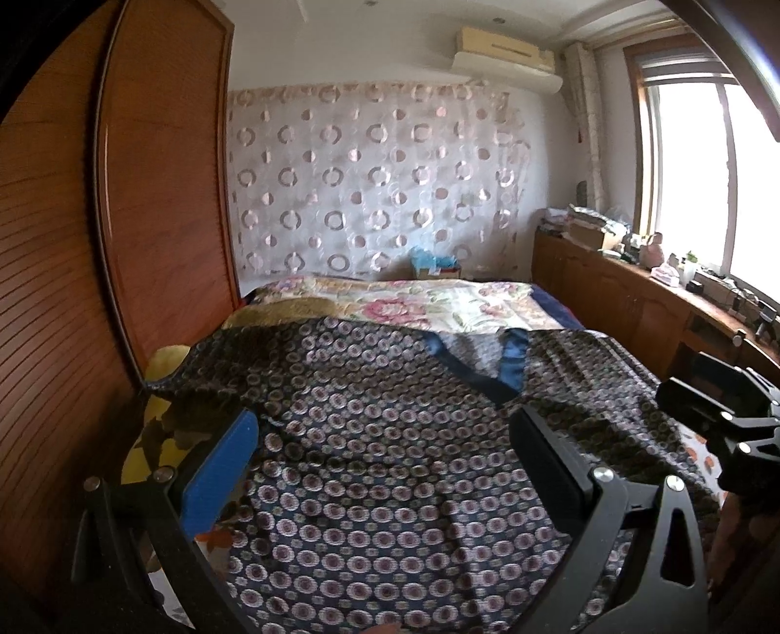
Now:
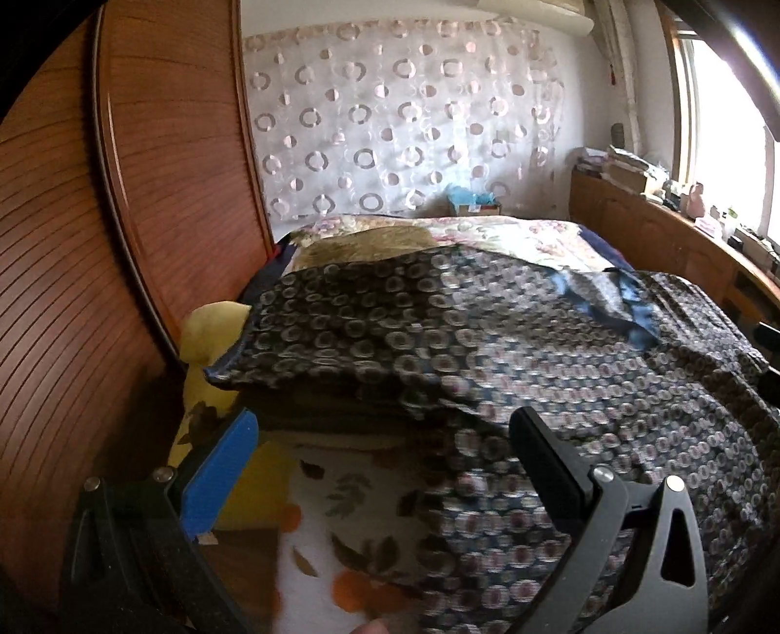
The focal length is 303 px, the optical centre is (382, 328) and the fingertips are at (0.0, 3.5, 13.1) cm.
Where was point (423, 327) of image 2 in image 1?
[272, 373]
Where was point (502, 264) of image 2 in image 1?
[365, 331]
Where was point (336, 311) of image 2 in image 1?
[236, 359]
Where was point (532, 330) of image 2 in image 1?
[377, 383]
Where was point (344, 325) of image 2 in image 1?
[230, 368]
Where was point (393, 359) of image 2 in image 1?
[246, 389]
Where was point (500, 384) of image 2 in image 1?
[313, 412]
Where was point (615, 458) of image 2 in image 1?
[418, 485]
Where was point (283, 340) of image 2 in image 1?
[197, 374]
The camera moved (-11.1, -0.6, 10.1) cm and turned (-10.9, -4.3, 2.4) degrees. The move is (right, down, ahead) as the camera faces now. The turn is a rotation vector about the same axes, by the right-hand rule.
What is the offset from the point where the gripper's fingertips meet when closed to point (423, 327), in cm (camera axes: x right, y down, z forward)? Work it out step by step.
In image 1: (272, 373)
Lens distortion: too large to triangulate
Estimated depth ≈ 19.1 cm
Right of the camera = (x − centre x) × depth ÷ focal length = (423 − 382) × 19.1 ÷ 303 = 2.6 cm
Down from the camera = (y − centre y) × depth ÷ focal length = (327 − 328) × 19.1 ÷ 303 = -0.1 cm
Offset = (right, down, depth) − fingertips = (2.6, -0.1, 19.1) − (0.0, 3.5, 13.1) = (2.6, -3.6, 6.0) cm
Is that point where the fingertips would close? no
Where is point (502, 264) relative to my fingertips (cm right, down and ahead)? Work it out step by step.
In image 1: (365, 331)
Lens distortion: too large to triangulate
Estimated depth ≈ 27.8 cm
Right of the camera ≈ 11.9 cm
Down from the camera ≈ -6.3 cm
Offset = (right, down, depth) − fingertips = (11.9, -6.3, 27.8) − (0.0, 3.5, 13.1) = (11.9, -9.8, 14.7) cm
Is that point where the fingertips would close? no
